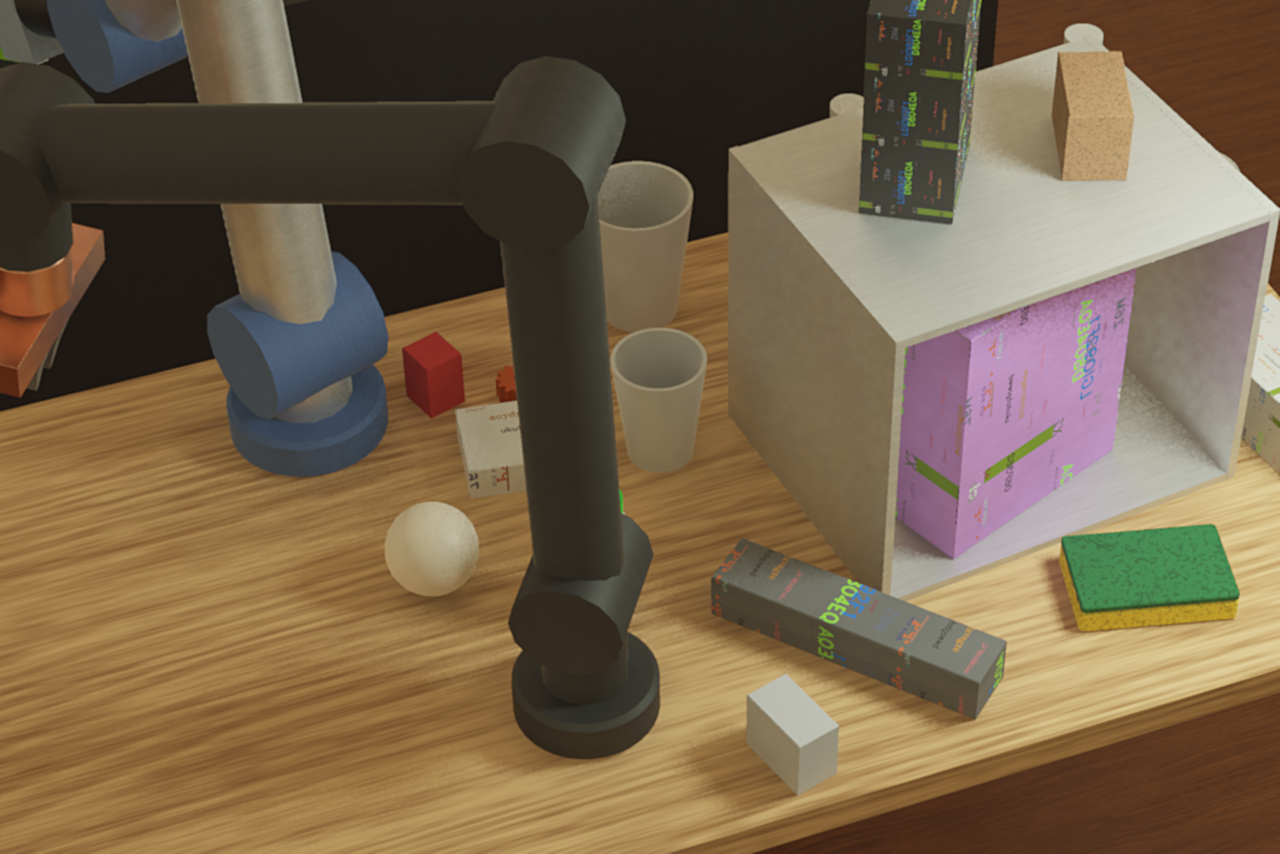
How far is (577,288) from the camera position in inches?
65.21

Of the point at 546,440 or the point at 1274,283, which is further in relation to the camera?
the point at 1274,283

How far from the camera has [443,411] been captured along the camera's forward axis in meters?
2.159

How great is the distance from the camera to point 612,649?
182.8 centimetres

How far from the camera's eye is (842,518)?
200.9 centimetres

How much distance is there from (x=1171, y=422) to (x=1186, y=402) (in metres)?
0.026

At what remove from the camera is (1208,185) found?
1.946m

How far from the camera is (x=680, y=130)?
2.616 m

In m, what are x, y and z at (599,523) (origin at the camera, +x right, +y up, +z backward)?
(-0.026, -0.061, -1.785)

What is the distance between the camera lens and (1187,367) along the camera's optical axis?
2.091 metres

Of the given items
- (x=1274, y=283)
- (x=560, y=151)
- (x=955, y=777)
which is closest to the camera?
(x=560, y=151)

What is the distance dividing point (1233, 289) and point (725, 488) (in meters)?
0.395

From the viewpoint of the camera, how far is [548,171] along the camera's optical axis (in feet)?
5.168

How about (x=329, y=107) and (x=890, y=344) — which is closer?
(x=329, y=107)

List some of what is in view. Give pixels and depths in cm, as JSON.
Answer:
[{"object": "cup", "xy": [643, 243], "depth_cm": 215.2}, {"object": "block", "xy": [433, 374], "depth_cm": 212.9}]

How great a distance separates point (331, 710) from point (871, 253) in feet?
1.581

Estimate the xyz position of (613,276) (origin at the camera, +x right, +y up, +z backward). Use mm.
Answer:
(-20, 116, -2186)

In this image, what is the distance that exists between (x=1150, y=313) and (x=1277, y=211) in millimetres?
208
